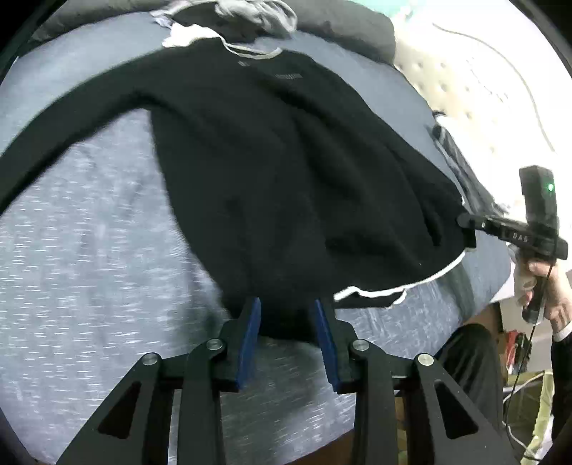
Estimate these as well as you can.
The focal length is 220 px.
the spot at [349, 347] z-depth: 7.5 centimeters
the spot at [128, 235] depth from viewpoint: 16.0 centimeters
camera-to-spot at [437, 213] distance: 24.4 centimeters
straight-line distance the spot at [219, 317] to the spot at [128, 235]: 11.0 centimeters
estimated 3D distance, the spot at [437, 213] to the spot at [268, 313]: 24.8 centimeters
